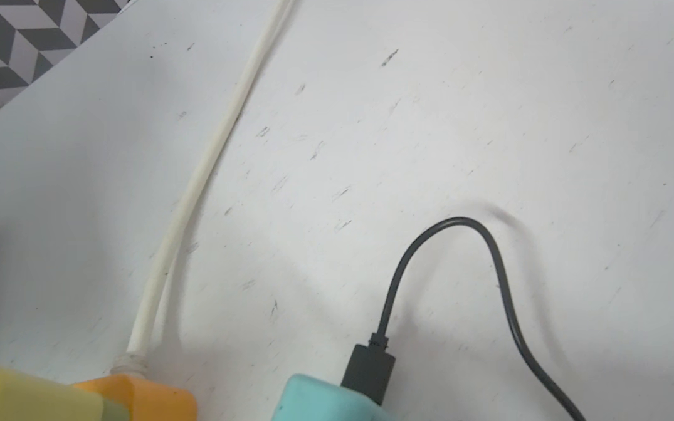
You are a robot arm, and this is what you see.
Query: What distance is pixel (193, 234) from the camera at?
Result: Relative to the camera, pixel (193, 234) sits at a depth of 8.2 in.
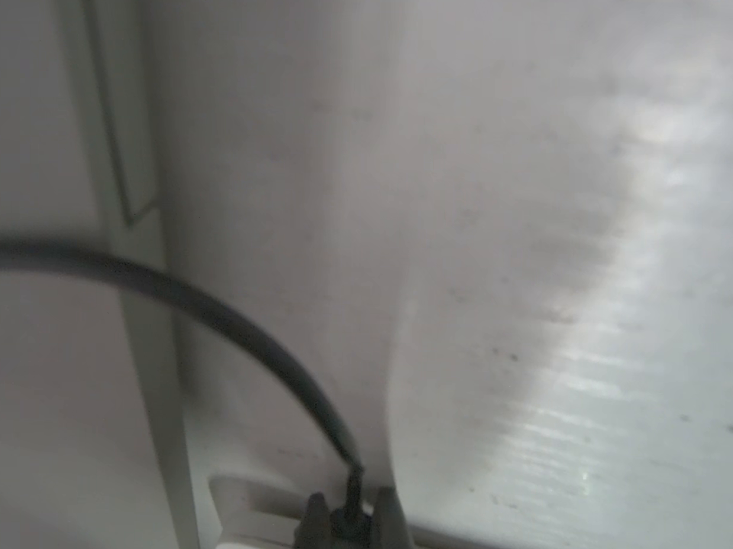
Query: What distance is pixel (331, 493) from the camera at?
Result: Relative to the camera, pixel (331, 493) sits at a depth of 3.8 in.
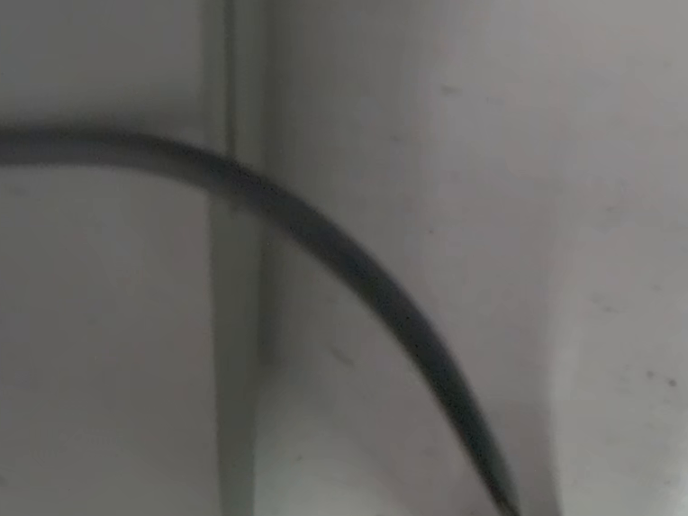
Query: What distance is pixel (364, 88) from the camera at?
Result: Relative to the camera, pixel (364, 88) sits at a depth of 2.4 in.
